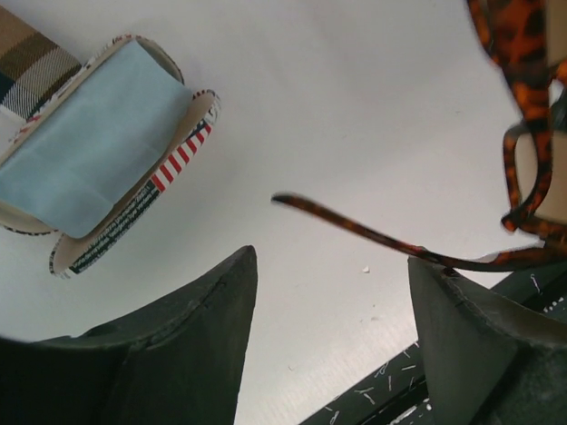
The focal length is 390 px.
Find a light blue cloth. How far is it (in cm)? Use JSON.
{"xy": [98, 143], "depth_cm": 27.1}
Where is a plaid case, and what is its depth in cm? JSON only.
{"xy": [10, 65], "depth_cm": 25.8}
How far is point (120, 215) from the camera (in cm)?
24.5
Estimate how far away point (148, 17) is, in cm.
30.6
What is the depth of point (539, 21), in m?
0.123
